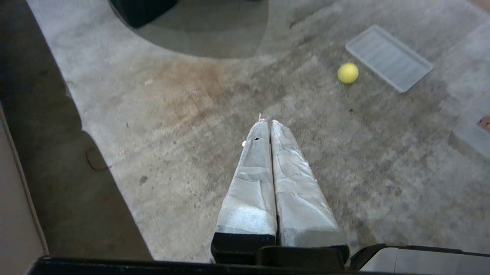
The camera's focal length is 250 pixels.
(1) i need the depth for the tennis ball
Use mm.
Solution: approx. 801 mm
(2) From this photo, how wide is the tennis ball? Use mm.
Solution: approx. 65 mm
